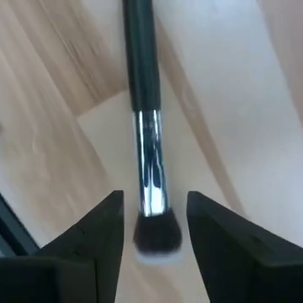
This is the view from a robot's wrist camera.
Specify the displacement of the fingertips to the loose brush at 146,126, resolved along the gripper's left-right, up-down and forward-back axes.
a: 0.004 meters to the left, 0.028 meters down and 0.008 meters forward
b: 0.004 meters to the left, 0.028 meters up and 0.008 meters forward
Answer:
b
